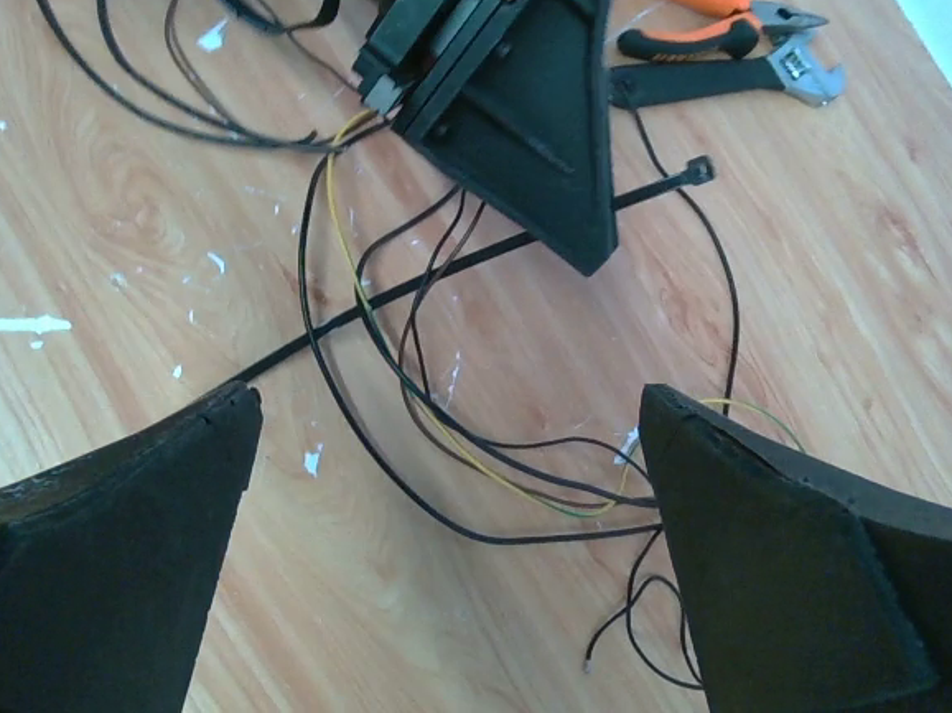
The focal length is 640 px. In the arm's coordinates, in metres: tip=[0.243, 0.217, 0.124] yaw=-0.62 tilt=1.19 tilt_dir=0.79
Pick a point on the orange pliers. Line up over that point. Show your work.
Orange pliers: at (746, 20)
Spot straight below the gripper: (329, 439)
Error right in the image ≈ 0.220 m
Error up in the image ≈ 0.242 m
Image right, in the arm's axes = (cos(yaw), sin(yaw)) = (cos(-0.62), sin(-0.62)) = (0.814, -0.581)
Image up, in the arm's axes = (-sin(yaw), cos(yaw)) = (0.581, 0.814)
Move = error right × image right + error up × image up = 0.220 × (0.814, -0.581) + 0.242 × (0.581, 0.814) = (0.320, 0.069) m
Goal = tip + move = (0.243, 0.217) + (0.320, 0.069) = (0.563, 0.286) m
Distance to move = √(0.320² + 0.069²) = 0.327 m
Already lined up (within 0.02 m)? 0.327 ≥ 0.02, so no
